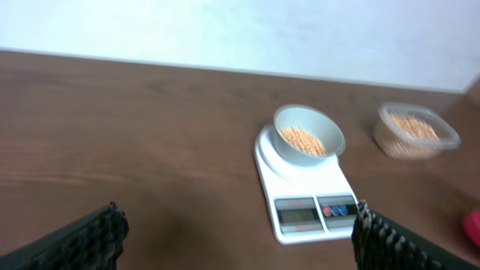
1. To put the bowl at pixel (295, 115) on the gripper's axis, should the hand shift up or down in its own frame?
down
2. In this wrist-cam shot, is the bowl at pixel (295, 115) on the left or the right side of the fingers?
right
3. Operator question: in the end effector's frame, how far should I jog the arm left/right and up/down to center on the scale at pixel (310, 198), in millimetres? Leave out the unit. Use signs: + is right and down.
(108, 183)
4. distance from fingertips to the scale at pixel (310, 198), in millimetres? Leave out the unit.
310
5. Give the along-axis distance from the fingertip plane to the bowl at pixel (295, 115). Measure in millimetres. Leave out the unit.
345
